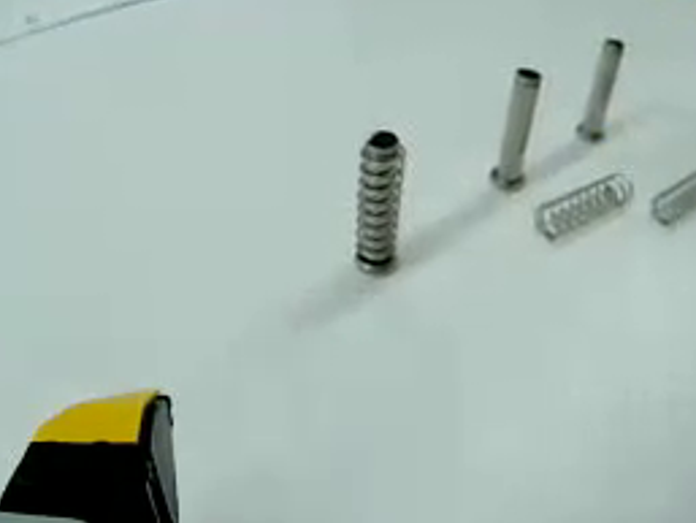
How far away does pixel (445, 505) sit from the point where this was shot in centimetres?
16 centimeters or so.

I'm trying to tell which is farther from the camera, pixel (662, 218) or pixel (486, 17).
Looks like pixel (486, 17).

If I'm looking through this camera, how far away is pixel (131, 228) in centimetres?
It's 25 centimeters away.

Pixel (486, 17) and pixel (131, 228): distance in centimetres?
About 32 centimeters apart.

